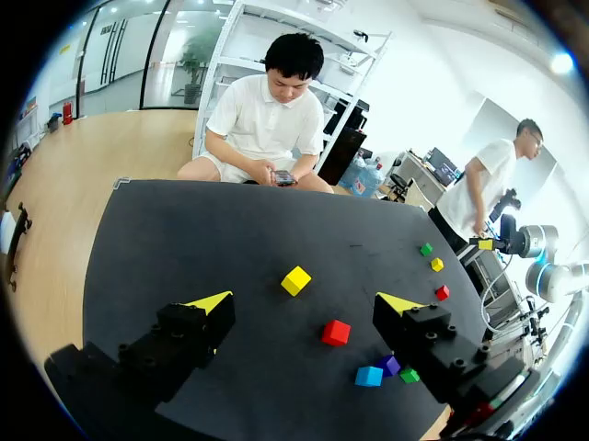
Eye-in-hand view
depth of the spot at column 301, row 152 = 38.5 inches
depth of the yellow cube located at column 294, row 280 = 11.1 inches
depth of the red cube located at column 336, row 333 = 9.6 inches
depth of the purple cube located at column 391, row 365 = 9.1 inches
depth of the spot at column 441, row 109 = 82.7 inches
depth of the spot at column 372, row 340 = 11.2 inches
